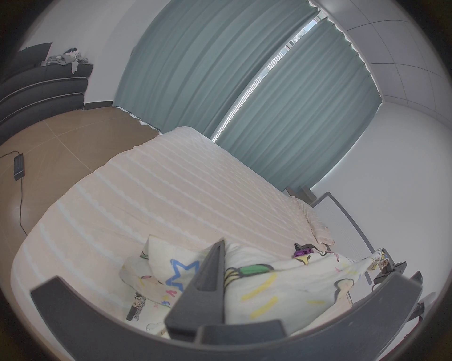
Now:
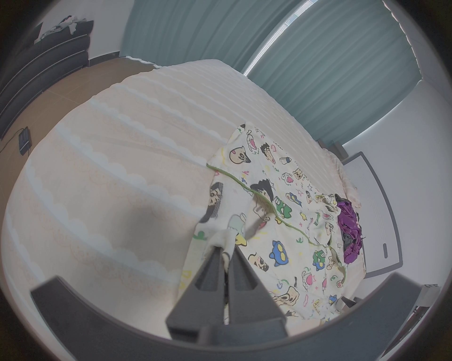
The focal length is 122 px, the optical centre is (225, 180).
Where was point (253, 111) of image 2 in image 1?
[204, 186]
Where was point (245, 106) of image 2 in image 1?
[198, 183]
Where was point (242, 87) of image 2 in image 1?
[203, 159]
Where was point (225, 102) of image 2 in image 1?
[178, 184]
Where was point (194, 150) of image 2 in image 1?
[143, 234]
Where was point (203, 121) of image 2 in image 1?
[154, 209]
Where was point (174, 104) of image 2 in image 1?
[135, 195]
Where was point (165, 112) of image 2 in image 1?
[128, 204]
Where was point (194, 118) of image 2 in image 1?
[148, 207]
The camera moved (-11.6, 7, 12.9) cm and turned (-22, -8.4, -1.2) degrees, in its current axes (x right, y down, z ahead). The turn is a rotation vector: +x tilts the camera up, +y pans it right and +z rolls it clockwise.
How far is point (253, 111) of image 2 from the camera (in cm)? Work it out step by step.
In image 1: (204, 186)
Lens distortion: too large to triangulate
Depth by eye: about 41.7 cm
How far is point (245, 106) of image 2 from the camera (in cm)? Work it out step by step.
In image 1: (198, 183)
Lens distortion: too large to triangulate
Depth by eye: about 40.2 cm
